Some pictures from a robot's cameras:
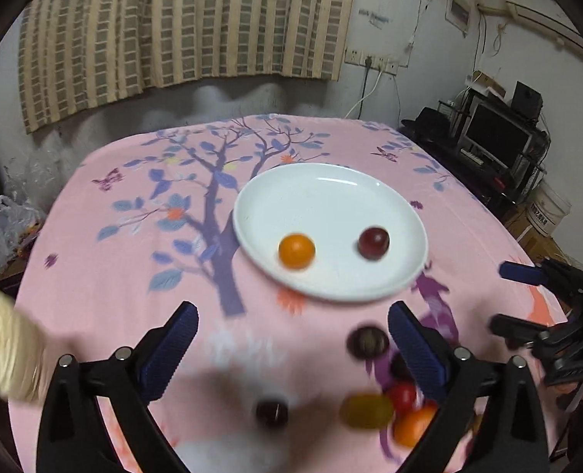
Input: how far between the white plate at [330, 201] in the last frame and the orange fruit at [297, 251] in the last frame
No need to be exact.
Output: The distance is about 15 cm.
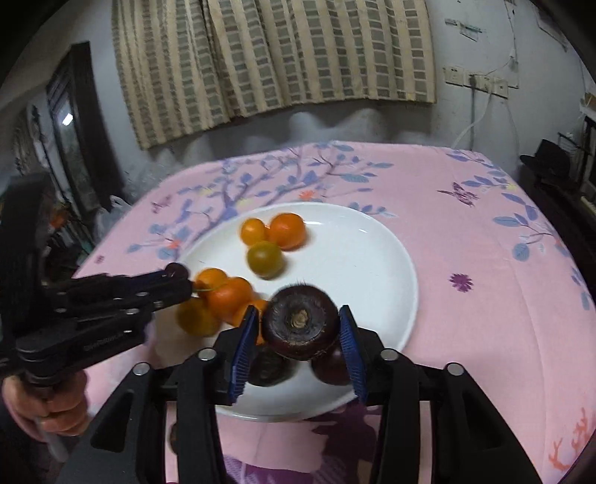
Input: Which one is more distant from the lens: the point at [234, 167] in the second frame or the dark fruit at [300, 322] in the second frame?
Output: the point at [234, 167] in the second frame
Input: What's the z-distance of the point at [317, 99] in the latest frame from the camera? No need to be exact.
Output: Around 70 cm.
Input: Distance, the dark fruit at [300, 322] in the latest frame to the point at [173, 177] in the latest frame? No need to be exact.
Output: Straight line: 65 cm.
